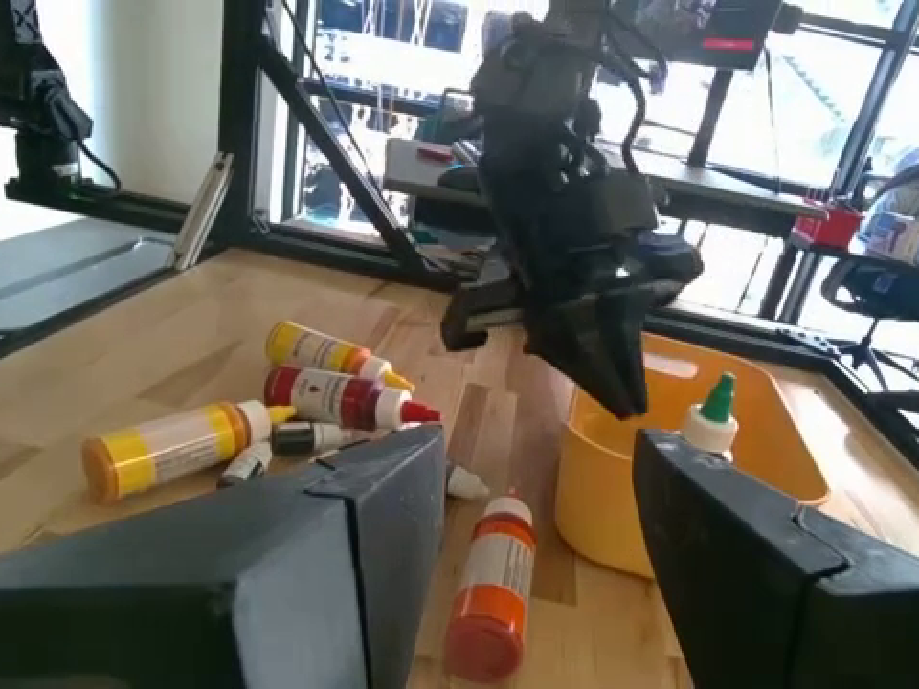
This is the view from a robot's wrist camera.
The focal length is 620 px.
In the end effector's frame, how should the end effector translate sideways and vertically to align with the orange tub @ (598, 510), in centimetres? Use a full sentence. To center the orange tub @ (598, 510) on the tool axis, the gripper moves 5.0 centimetres to the right and 14.7 centimetres down.
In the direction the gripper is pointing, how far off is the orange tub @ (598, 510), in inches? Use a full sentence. Along the tool axis, the orange tub @ (598, 510) sits beyond the tool tip by 7.5 inches.
